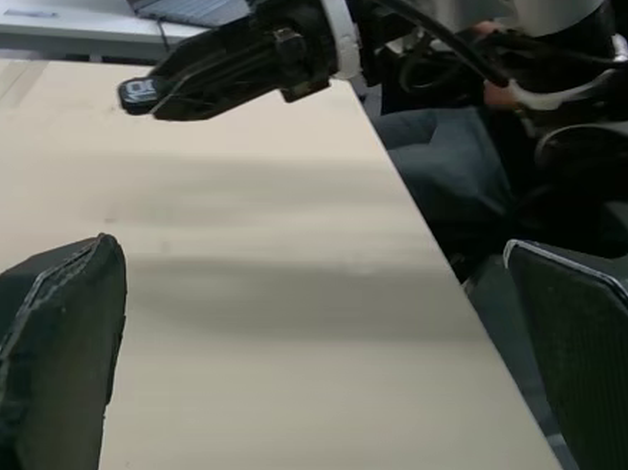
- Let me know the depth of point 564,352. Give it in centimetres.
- 8.8 centimetres
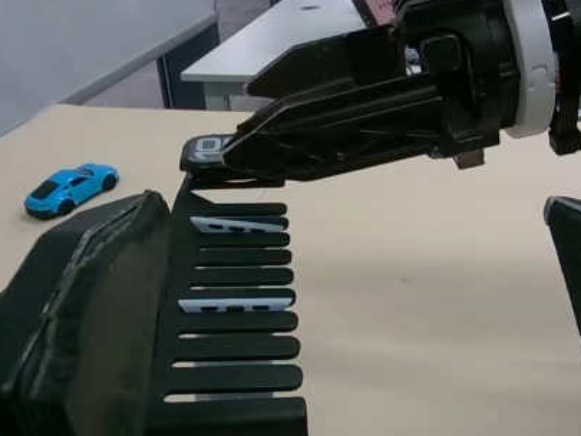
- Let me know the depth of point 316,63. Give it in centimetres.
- 22.7 centimetres
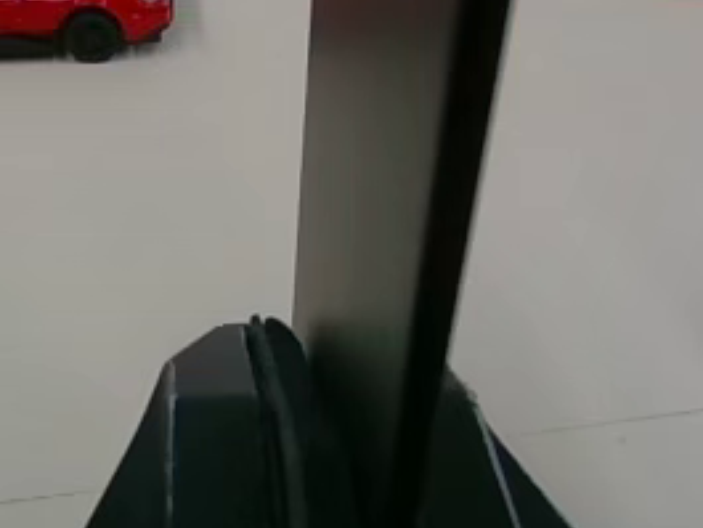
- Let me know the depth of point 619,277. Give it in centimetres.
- 23.2 centimetres
